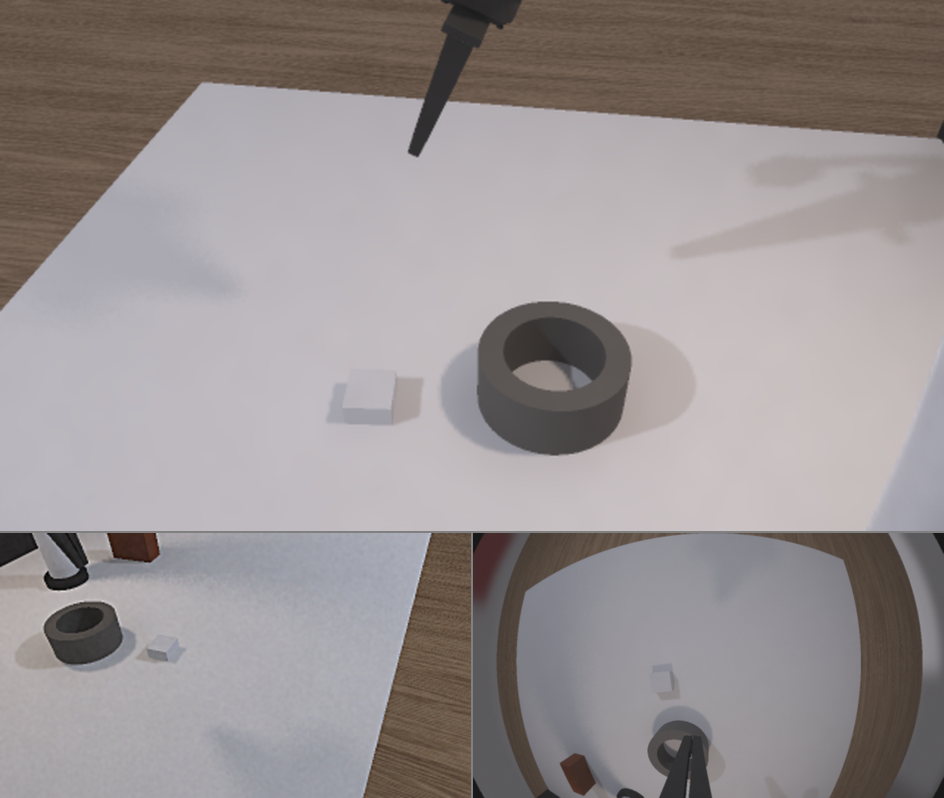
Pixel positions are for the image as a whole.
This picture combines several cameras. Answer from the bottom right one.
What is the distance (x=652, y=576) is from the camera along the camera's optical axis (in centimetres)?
29.7

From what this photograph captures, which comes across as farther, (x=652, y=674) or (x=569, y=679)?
(x=569, y=679)

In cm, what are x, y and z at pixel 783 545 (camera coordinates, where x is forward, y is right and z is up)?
(29.2, 18.3, 29.4)

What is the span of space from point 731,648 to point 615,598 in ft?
0.911

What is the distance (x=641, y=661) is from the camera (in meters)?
0.301

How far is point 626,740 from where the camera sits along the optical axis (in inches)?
12.00

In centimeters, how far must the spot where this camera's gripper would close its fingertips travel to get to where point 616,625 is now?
29.6

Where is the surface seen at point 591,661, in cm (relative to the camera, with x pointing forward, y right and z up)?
(30.2, -26.8, 1.1)

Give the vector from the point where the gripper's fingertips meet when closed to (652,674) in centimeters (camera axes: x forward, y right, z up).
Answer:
(16.4, -9.0, 4.1)

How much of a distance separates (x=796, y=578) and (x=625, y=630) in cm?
39.4

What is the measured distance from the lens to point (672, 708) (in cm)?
30.2

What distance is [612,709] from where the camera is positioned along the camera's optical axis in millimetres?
304

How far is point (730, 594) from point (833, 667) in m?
0.282

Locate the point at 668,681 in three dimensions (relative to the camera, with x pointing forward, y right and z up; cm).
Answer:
(28.2, -7.2, -2.8)

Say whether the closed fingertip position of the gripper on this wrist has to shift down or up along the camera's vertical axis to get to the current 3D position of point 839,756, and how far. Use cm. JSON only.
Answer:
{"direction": "down", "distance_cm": 20.0}

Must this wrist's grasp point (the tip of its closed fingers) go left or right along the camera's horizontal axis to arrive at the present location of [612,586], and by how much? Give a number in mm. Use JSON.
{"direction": "left", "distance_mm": 213}

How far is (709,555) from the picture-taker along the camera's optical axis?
29.5cm

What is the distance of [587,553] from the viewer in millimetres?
1168

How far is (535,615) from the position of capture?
303 millimetres

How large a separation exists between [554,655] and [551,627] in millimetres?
91

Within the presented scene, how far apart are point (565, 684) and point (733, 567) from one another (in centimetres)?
49.7

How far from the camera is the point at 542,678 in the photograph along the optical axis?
306mm

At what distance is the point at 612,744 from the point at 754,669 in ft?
1.190
